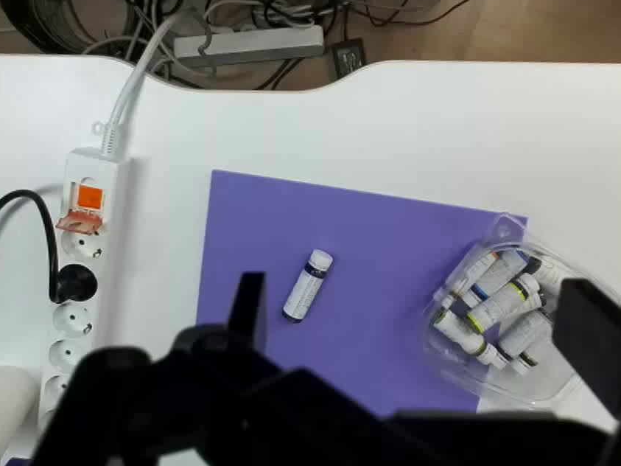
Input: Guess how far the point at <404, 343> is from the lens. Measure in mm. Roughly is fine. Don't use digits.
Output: five hundred ninety-eight millimetres
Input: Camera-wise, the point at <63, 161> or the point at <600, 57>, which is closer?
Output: the point at <63, 161>
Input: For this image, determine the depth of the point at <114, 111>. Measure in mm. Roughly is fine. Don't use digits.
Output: five hundred thirteen millimetres
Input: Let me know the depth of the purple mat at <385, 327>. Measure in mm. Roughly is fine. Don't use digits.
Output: five hundred ninety-two millimetres
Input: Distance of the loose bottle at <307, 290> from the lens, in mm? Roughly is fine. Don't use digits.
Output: five hundred fifty-two millimetres
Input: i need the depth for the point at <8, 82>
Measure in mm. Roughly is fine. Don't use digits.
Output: five hundred fifteen millimetres
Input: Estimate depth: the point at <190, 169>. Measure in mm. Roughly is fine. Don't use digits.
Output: five hundred forty-one millimetres
